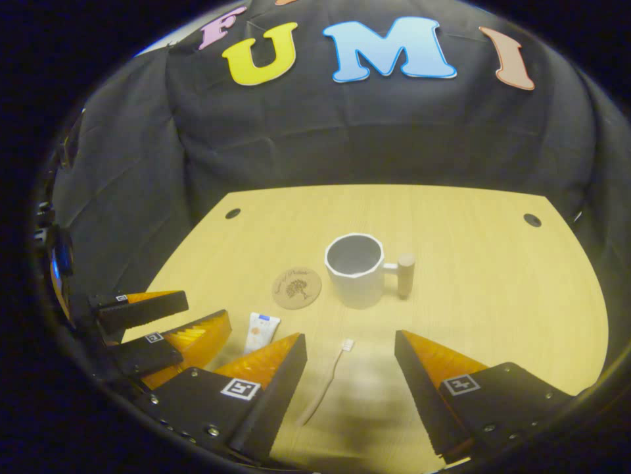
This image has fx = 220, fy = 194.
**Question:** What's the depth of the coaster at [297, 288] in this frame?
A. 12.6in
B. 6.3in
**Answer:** A

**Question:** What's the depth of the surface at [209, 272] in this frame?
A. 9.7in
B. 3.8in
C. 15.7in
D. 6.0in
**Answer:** C

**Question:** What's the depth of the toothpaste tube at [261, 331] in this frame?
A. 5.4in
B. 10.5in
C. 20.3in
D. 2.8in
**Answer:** B

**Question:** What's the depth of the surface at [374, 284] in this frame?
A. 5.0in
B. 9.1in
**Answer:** B

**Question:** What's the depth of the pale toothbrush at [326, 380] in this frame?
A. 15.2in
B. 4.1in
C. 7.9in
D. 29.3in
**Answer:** C

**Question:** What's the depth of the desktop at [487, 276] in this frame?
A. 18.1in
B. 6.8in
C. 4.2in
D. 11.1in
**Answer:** D

